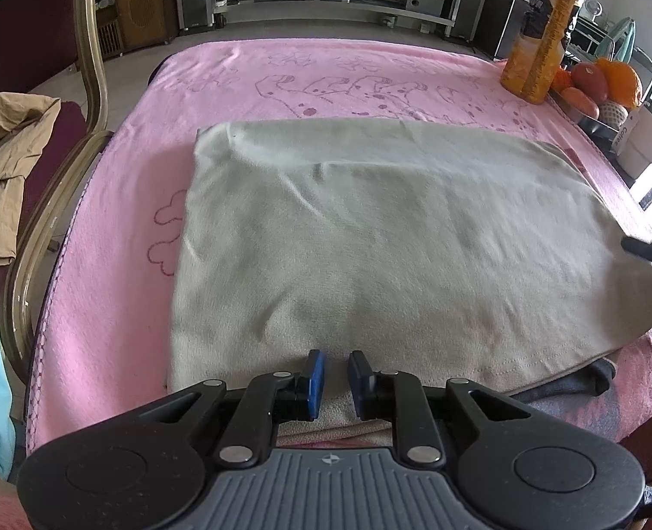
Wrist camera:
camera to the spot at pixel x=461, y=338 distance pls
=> The spot at pixel x=461, y=338 sits about 16.5 cm away.
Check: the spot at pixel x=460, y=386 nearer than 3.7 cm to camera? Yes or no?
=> no
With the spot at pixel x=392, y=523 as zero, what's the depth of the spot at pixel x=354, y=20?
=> Roughly 178.3 cm farther from the camera.
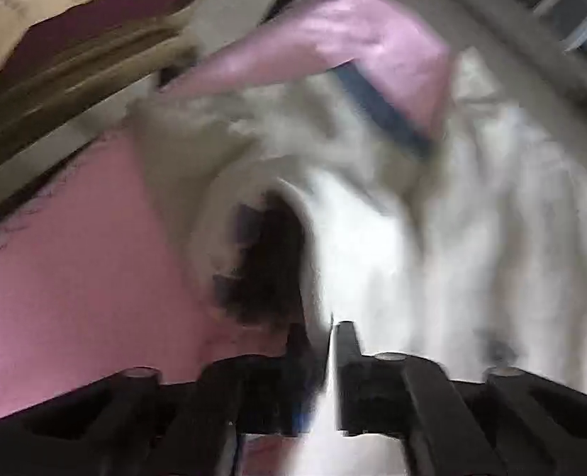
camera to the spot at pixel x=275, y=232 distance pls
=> The spot at pixel x=275, y=232 sits about 19.2 cm away.
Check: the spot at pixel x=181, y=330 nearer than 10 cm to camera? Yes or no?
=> no
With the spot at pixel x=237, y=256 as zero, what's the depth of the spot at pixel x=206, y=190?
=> Roughly 3.6 cm farther from the camera.
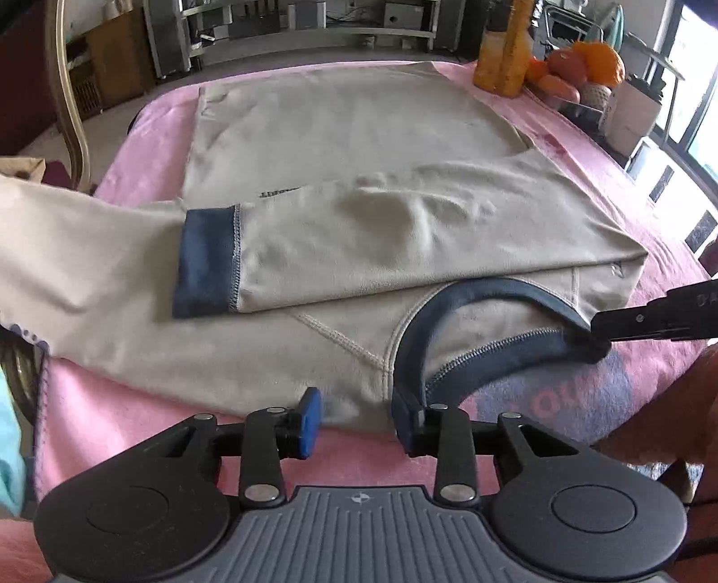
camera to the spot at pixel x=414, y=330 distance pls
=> The spot at pixel x=414, y=330 sits about 18.8 cm away.
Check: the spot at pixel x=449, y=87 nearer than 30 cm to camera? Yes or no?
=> no
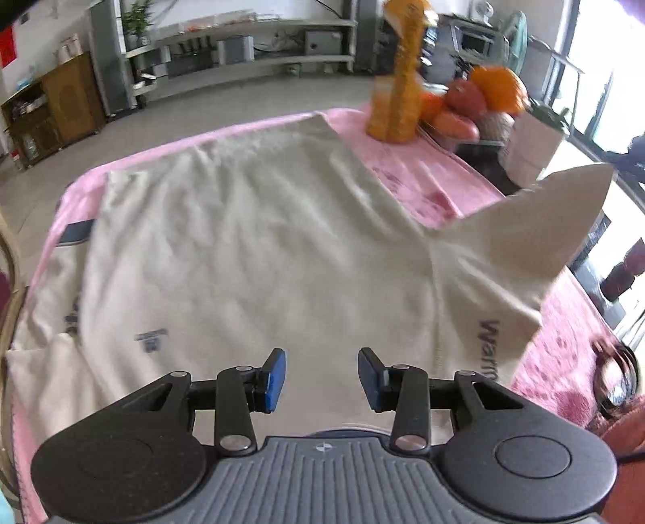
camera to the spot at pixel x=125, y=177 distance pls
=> The spot at pixel x=125, y=177 sits about 39.0 cm away.
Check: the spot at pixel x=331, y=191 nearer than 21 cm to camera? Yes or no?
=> no
